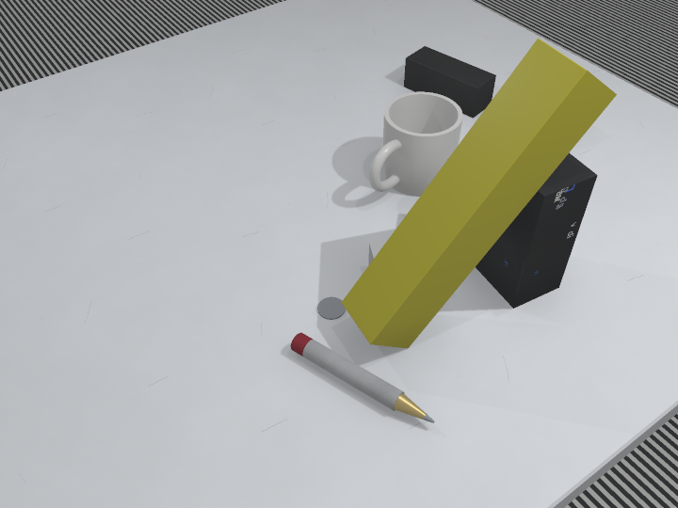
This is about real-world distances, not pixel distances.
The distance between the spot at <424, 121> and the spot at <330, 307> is 9 inches.
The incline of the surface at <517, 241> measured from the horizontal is 90°.
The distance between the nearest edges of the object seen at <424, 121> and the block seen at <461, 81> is 3 inches.
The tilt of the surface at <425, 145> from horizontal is 90°.
